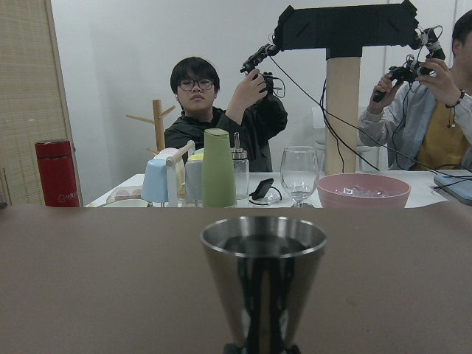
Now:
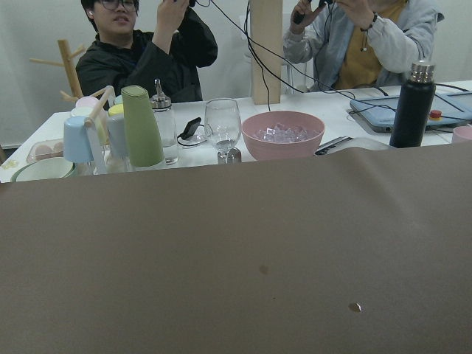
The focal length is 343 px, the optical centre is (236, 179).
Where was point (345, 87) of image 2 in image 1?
[425, 169]
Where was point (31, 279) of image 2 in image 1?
[92, 282]
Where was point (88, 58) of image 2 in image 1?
[172, 129]
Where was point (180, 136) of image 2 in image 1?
[251, 195]
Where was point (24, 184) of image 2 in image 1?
[102, 209]
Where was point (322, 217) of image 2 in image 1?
[421, 259]
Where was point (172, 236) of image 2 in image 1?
hidden
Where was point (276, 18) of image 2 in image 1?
[353, 94]
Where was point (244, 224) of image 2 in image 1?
[325, 258]
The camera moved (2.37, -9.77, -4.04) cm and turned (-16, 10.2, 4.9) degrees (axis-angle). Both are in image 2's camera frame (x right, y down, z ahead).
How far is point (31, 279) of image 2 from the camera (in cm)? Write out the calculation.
Same point in image 1: (92, 282)
Lens distortion: small
With the camera's turn undone = (92, 282) rotated by (16, -10.2, -4.9) degrees = (29, 203)
Shift in y = 203 - 279 = -76 px
Pixels from centre = 203 - 179 = 24 px
Depth = (focal length × move down - pixels from centre × move ahead) / shift = (343 × (-9.77) - 24 × (-4.04)) / (-76) = (-3351.11 - (-96.96)) / (-76) = -3254.15 / (-76) = 42.8 cm
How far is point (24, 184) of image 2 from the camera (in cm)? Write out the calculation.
Same point in image 1: (102, 209)
Lens distortion: small
With the camera's turn undone = (102, 209) rotated by (16, -10.2, -4.9) degrees = (23, 126)
Shift in y = 126 - 184 = -58 px
Pixels from centre = 126 - 179 = -53 px
Depth = (focal length × move down - pixels from centre × move ahead) / shift = (343 × (-9.77) - (-53) × (-4.04)) / (-58) = (-3351.11 - 214.12) / (-58) = -3565.23 / (-58) = 61.5 cm
